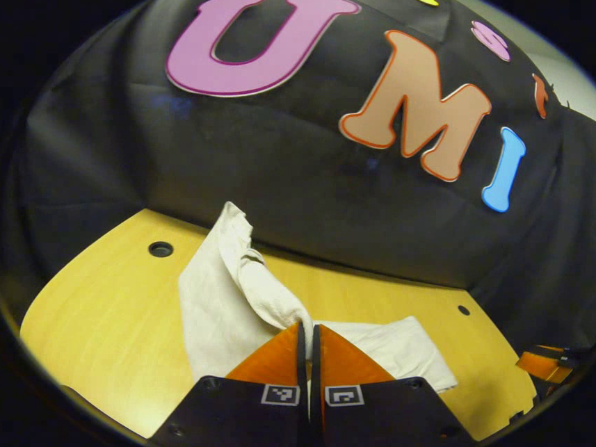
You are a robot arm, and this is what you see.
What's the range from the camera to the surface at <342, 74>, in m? roughly 0.286 m
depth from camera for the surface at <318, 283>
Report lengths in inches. roughly 18.0 in
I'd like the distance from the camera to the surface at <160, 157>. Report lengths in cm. roughly 37.7 cm
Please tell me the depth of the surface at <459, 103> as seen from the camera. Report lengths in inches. roughly 11.6 in
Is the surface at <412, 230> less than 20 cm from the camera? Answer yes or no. no
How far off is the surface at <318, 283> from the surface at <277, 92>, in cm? roughly 42.7 cm
